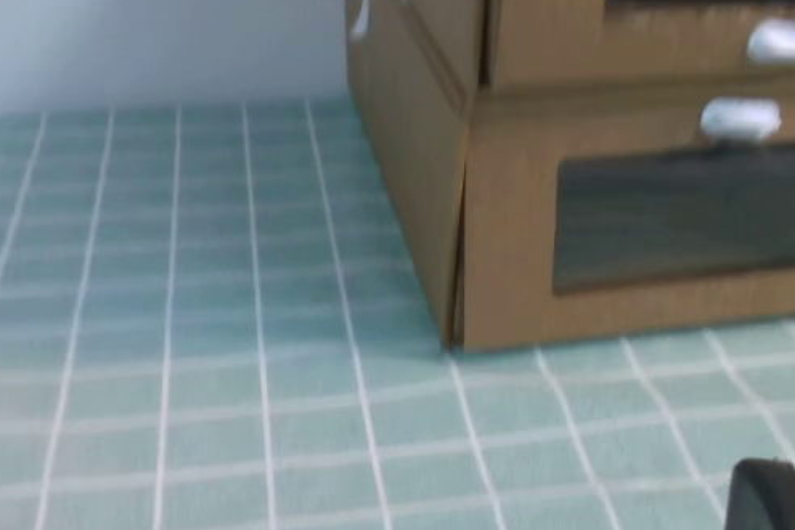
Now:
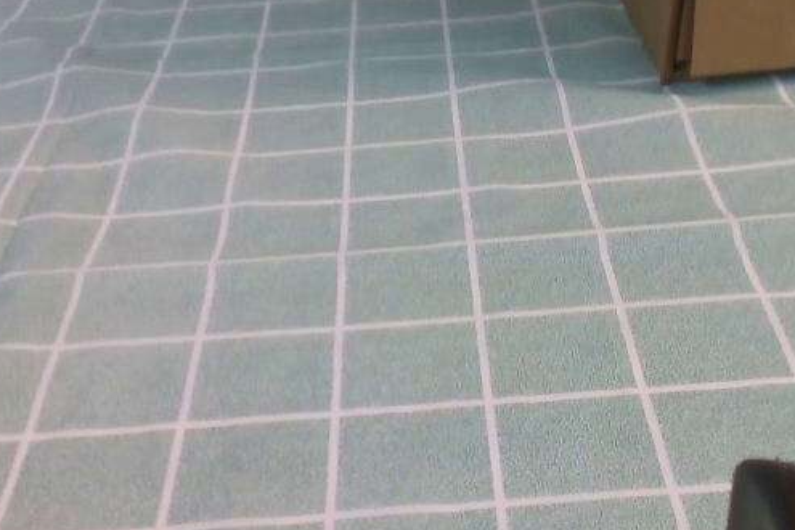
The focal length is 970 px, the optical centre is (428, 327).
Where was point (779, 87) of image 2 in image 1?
[539, 356]
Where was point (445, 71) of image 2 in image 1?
[255, 333]
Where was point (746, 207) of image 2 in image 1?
[506, 482]
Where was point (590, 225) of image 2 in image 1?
[377, 503]
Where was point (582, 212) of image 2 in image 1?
[371, 489]
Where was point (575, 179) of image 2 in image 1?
[367, 452]
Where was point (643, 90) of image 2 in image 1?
[427, 358]
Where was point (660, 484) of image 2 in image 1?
out of view
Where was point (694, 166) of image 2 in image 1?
[467, 440]
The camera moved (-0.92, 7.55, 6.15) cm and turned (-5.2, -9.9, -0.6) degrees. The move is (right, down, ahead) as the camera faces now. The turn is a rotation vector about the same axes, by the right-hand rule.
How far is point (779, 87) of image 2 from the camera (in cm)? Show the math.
Same point in image 1: (539, 356)
Lens distortion: small
With the camera's turn undone = (539, 356) rotated by (5.2, 9.9, 0.6) degrees = (715, 269)
Parallax in y = 269 - 87 = 182 px
Pixels from centre = 269 - 327 = -58 px
Depth = (focal length × move down - pixels from centre × move ahead) / parallax = (970 × 7.55 - (-58) × 6.15) / 182 = (7323.5 - (-356.7)) / 182 = 7680.2 / 182 = 42.2 cm
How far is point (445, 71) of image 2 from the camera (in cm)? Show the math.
Same point in image 1: (255, 333)
Lens distortion: small
With the camera's turn undone = (255, 333) rotated by (5.2, 9.9, 0.6) degrees = (425, 244)
Parallax in y = 244 - 71 = 173 px
Pixels from centre = 244 - 327 = -83 px
Depth = (focal length × move down - pixels from centre × move ahead) / parallax = (970 × 7.55 - (-83) × 6.15) / 173 = (7323.5 - (-510.45)) / 173 = 7833.95 / 173 = 45.3 cm
